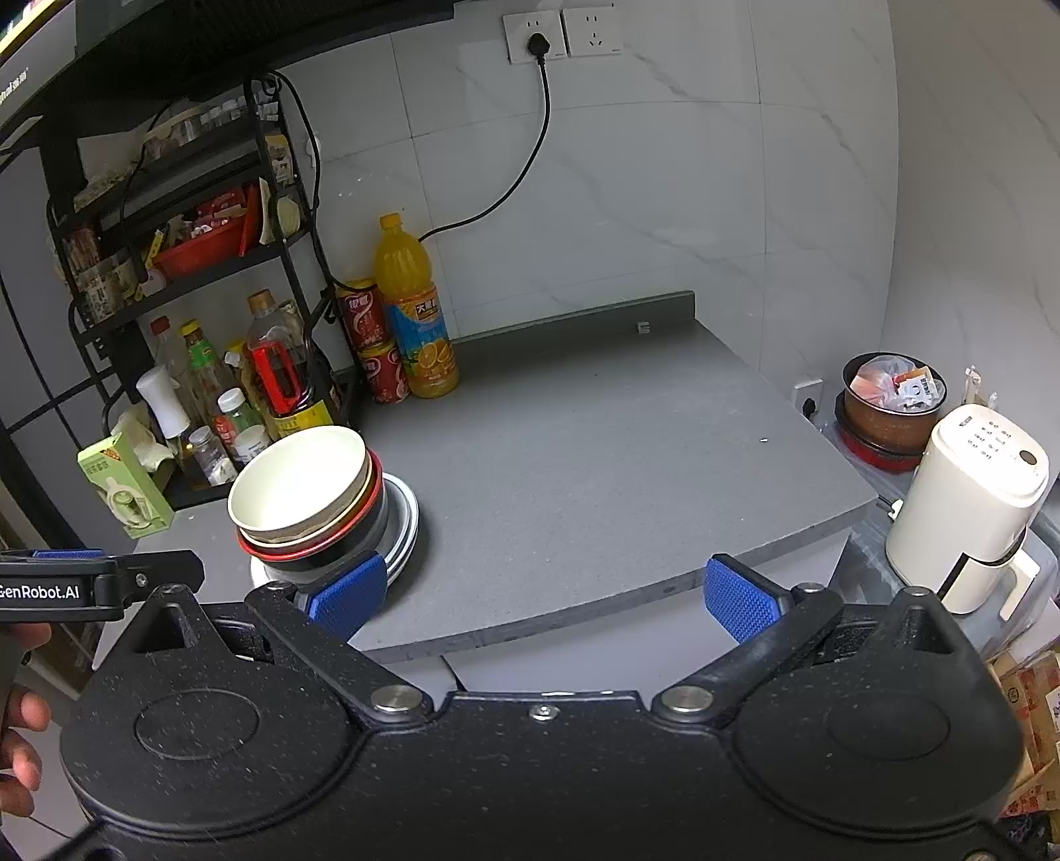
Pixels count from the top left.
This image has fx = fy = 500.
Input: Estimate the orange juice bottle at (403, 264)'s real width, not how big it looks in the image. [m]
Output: 0.073 m
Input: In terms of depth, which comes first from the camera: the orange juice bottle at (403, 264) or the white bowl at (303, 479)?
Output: The white bowl
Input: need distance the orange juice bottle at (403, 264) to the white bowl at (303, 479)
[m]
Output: 0.315 m
